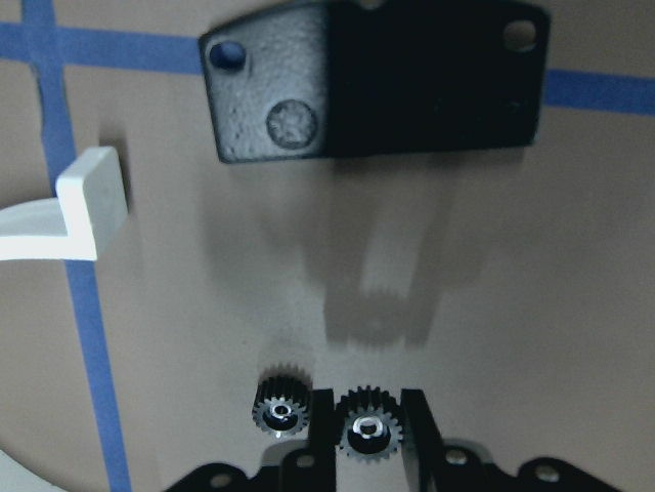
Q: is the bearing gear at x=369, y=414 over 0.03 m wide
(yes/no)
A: No.
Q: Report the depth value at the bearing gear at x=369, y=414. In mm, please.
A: 141 mm.
